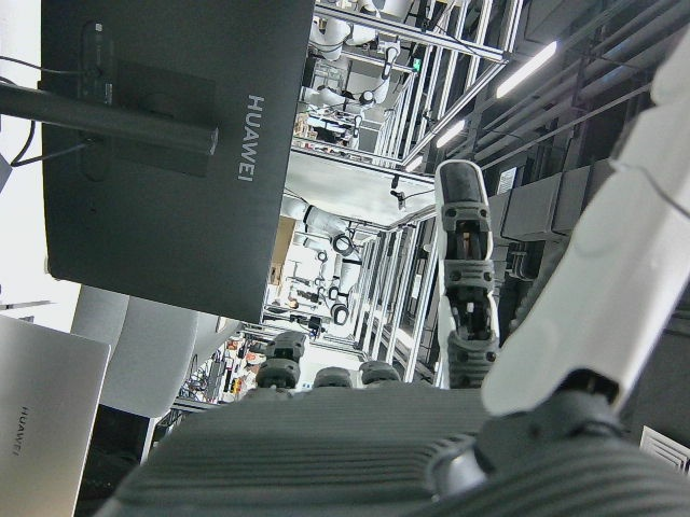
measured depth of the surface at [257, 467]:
3.2 inches.
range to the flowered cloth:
Can't see any flowered cloth.
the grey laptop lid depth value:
28.8 inches.
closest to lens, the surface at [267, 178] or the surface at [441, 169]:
The surface at [441, 169].
